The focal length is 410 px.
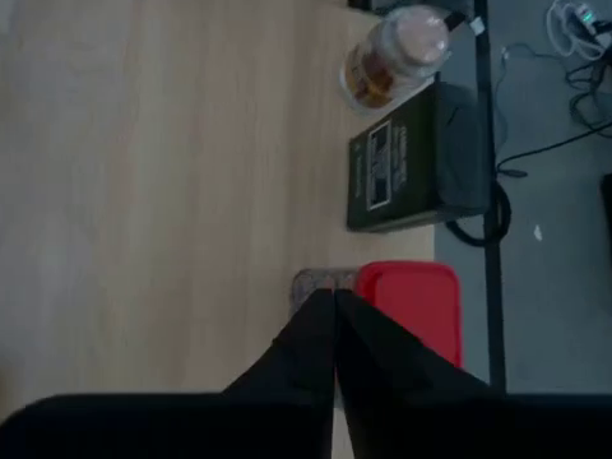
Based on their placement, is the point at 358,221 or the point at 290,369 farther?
the point at 358,221

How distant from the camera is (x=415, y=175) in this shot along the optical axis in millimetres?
186

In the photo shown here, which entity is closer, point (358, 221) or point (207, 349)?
point (207, 349)

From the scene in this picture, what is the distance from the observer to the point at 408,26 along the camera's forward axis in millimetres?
211

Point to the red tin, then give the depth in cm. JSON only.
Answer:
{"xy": [411, 306], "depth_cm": 16.0}

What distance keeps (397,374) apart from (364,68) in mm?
206

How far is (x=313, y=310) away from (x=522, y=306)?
5.317 ft

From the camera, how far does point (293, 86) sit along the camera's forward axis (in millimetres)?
245

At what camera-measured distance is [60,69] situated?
0.33m

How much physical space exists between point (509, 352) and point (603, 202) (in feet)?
2.63

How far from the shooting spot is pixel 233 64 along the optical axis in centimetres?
23.3

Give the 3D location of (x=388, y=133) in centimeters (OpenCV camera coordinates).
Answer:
(4.1, -4.8, 20.9)

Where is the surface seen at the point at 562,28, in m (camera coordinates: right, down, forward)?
(1.092, -0.855, 1.777)

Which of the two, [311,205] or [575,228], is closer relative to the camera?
[311,205]

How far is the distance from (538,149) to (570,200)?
0.24m

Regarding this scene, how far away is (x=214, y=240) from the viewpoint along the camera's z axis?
0.22 metres

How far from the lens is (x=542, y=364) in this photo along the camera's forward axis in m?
1.49

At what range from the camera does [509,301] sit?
57.89 inches
